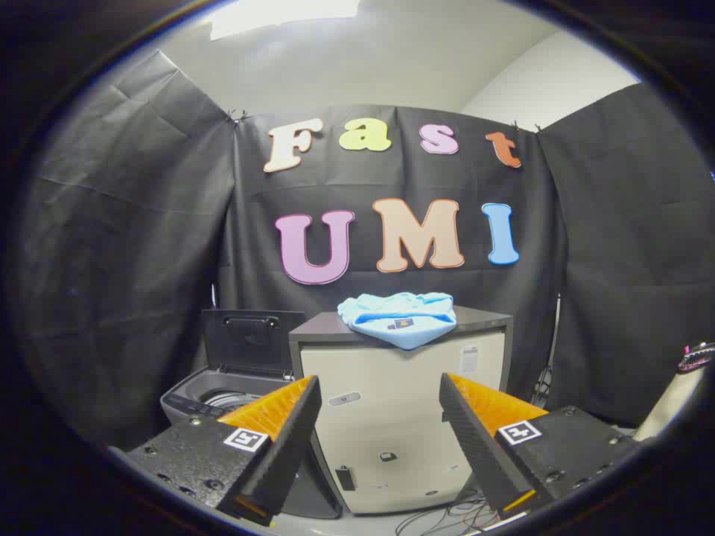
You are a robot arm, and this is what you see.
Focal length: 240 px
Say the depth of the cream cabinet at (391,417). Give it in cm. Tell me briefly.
It's roughly 34.1 cm from the lens.
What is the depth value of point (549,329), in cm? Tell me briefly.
Its depth is about 81.5 cm.
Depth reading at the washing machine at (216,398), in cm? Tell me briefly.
Estimated at 49.3 cm.
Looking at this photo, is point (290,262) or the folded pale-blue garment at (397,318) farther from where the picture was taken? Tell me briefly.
point (290,262)
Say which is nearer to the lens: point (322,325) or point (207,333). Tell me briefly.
Going with point (322,325).
